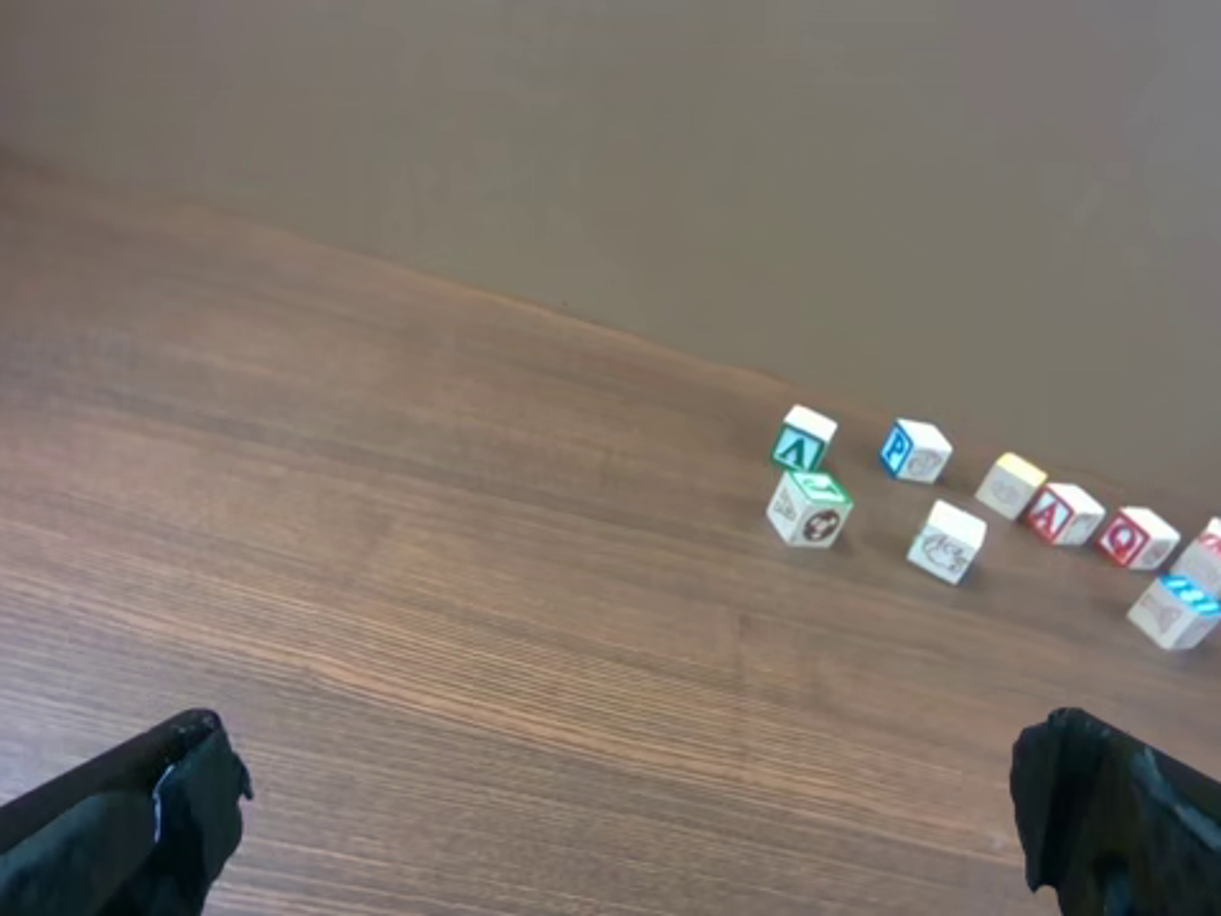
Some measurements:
> If you trim the photo inward from its left edge, which gets cut off first, the pale wooden alphabet-cube tower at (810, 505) or the pale wooden red-bordered cube at (1138, 538)?
the pale wooden alphabet-cube tower
> If the camera were level and pointing due north, would the pale wooden alphabet-cube tower be toward the east or west?
east
> Splitting the photo down the middle, which half would be safe to throw away if the pale wooden red-bordered cube at (1138, 538) is needed, right or left?
left
